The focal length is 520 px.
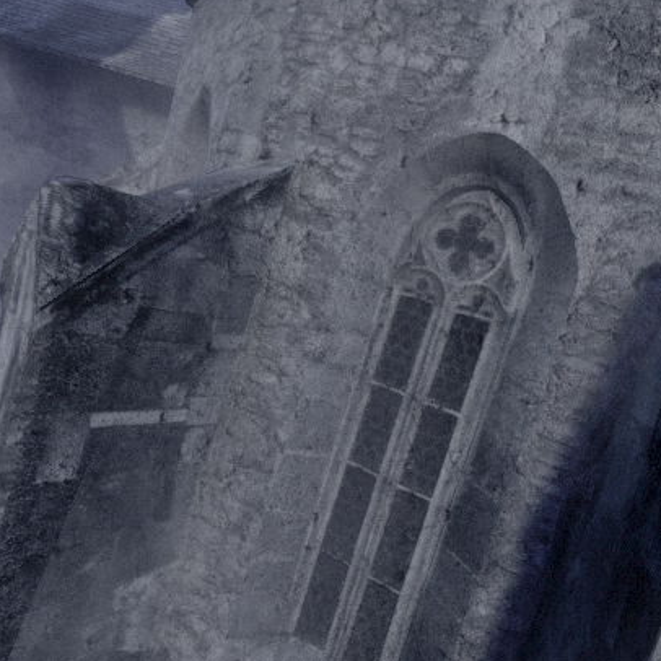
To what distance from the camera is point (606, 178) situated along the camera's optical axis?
8.80 ft

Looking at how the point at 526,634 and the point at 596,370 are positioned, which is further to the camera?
the point at 526,634

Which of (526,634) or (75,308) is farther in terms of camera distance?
(526,634)

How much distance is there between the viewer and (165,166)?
5.05 meters

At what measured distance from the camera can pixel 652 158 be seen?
2.61 meters

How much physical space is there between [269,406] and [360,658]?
1.81 metres

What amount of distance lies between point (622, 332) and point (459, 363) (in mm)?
946

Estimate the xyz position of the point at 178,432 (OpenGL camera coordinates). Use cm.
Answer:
(-93, -62, -330)

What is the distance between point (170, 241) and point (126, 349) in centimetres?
63

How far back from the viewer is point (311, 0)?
322 cm

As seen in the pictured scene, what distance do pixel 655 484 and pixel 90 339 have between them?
8.77 ft

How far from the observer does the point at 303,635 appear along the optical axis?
3726 millimetres

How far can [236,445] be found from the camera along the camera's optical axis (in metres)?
3.51

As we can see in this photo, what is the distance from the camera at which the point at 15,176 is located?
9.11 m

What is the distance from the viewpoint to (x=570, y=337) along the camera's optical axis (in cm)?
278

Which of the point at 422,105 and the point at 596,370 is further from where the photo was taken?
the point at 422,105

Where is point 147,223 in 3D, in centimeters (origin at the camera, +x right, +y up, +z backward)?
(-97, 58, -284)

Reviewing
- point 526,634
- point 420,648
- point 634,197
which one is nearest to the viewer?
point 634,197

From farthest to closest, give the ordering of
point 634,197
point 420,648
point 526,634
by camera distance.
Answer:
point 420,648 → point 526,634 → point 634,197

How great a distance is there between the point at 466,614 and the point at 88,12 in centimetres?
1070

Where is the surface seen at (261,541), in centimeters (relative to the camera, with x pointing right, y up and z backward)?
(-44, -138, -350)

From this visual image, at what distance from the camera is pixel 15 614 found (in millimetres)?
2966

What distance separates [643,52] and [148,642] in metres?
4.70
